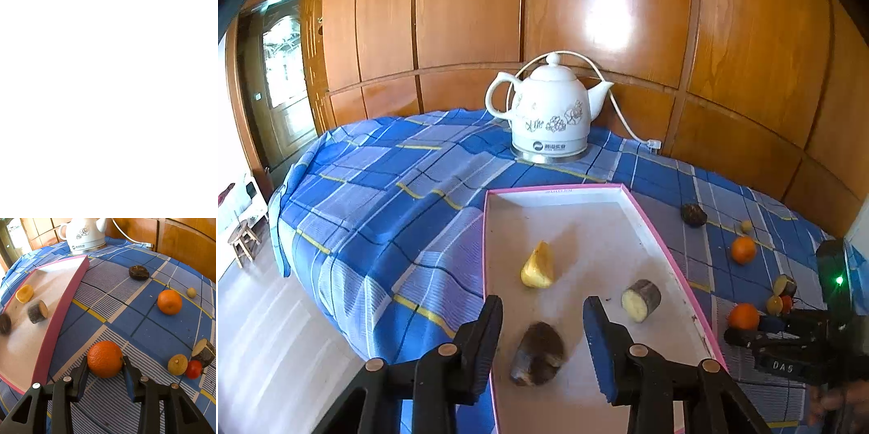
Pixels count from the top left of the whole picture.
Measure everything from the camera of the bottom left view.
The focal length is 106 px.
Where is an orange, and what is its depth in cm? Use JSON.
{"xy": [105, 359], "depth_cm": 9.5}
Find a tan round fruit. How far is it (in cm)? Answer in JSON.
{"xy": [177, 364], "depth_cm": 9.3}
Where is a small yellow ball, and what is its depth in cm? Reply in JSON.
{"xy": [191, 292], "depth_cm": 15.7}
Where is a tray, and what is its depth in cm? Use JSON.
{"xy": [66, 293], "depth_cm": 14.8}
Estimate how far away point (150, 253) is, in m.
0.268
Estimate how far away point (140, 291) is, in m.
0.178
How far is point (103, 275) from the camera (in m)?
0.205
